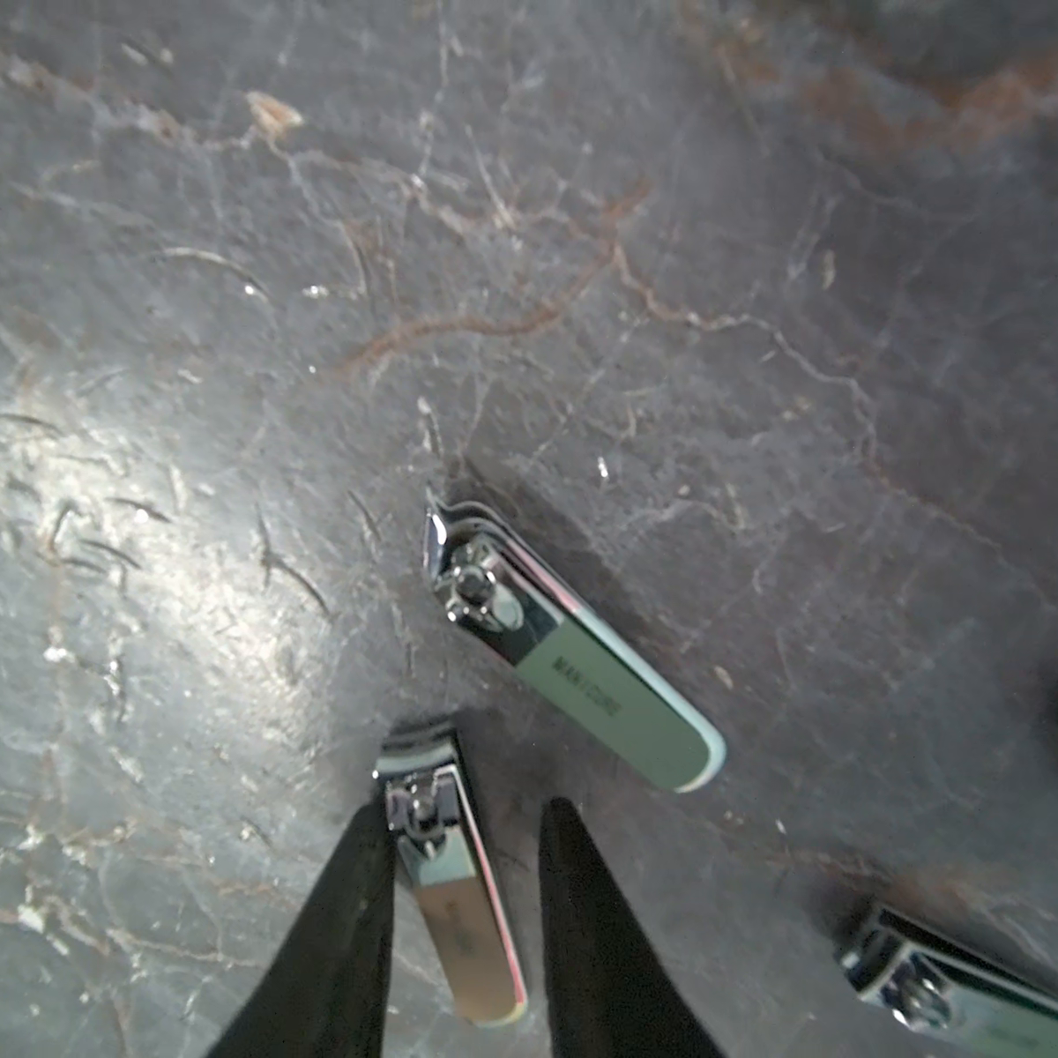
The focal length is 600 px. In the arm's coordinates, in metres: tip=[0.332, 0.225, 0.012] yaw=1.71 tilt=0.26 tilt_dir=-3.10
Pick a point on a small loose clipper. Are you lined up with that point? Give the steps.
Small loose clipper: at (461, 908)
Going straight down, the gripper lands at: (473, 854)
Offset right in the image ≈ -0.002 m
Offset up in the image ≈ -0.008 m
Image right, in the arm's axes = (cos(yaw), sin(yaw)) = (cos(1.71), sin(1.71)) = (-0.139, 0.990)
Image up, in the arm's axes = (-sin(yaw), cos(yaw)) = (-0.990, -0.139)
Move = offset right × image right + offset up × image up = -0.002 × (-0.139, 0.990) + (-0.008) × (-0.990, -0.139) = (0.008, -0.001) m
Target = tip + move = (0.332, 0.225) + (0.008, -0.001) = (0.340, 0.224) m
Distance to move = √(0.008² + (-0.001)²) = 0.008 m
Lined up (within 0.02 m)? 0.008 < 0.02, so yes
